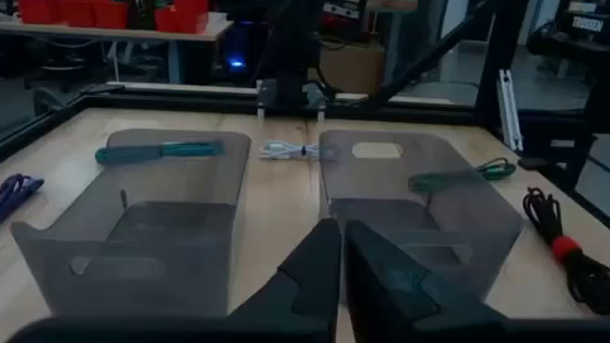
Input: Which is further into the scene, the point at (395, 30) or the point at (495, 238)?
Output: the point at (395, 30)
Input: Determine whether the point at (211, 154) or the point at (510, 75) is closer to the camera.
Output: the point at (211, 154)
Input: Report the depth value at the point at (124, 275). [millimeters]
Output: 264 millimeters
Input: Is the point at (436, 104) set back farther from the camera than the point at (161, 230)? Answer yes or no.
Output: yes
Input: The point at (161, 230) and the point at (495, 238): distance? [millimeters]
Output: 300 millimeters
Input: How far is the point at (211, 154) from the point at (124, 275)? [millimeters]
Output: 184 millimeters
